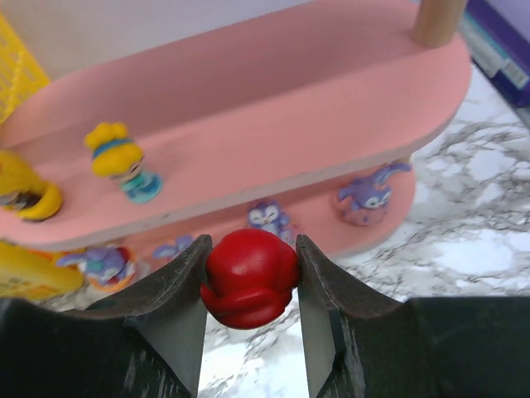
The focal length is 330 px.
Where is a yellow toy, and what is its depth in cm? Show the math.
Pixel: (36, 198)
Edges: (6, 209), (35, 172)
Apparent size = √((35 - 6)² + (209 - 172)²) = 47 px
Real size ≈ 3.2 cm
Distance = focal length × real size / apparent size = 330 × 3.2 / 47 = 22.5 cm
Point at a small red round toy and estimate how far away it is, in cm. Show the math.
Pixel: (252, 271)
Edges: (230, 326), (267, 232)
Apparent size = √((267 - 230)² + (326 - 232)²) = 101 px
Real size ≈ 3.5 cm
Distance = focal length × real size / apparent size = 330 × 3.5 / 101 = 11.4 cm
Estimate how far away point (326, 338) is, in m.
0.079
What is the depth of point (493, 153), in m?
0.408
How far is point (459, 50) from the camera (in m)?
0.238
